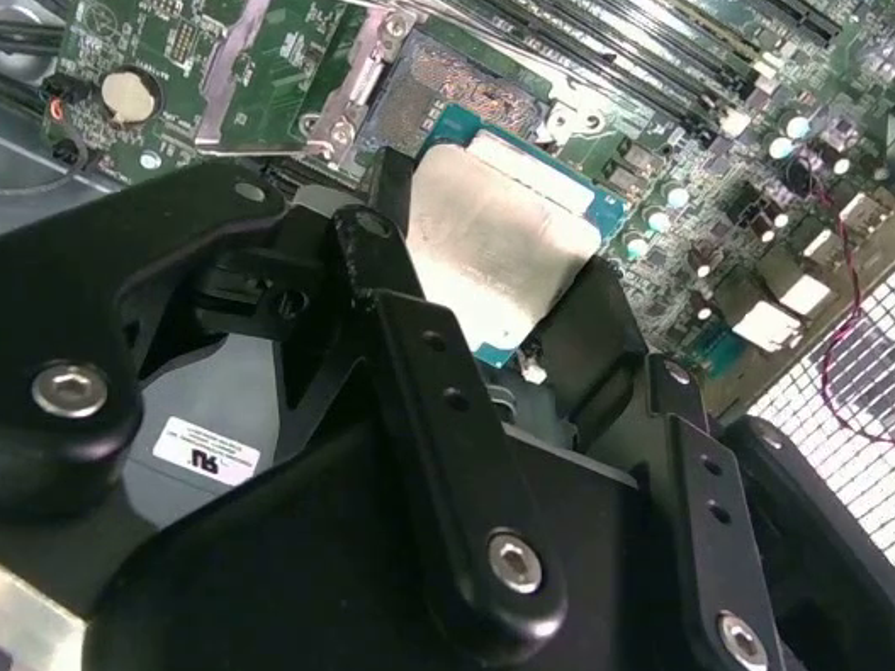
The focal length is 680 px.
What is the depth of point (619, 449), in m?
0.11
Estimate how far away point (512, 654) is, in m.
0.06
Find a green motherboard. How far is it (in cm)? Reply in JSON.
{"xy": [709, 36], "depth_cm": 24.1}
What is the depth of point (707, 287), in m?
0.30
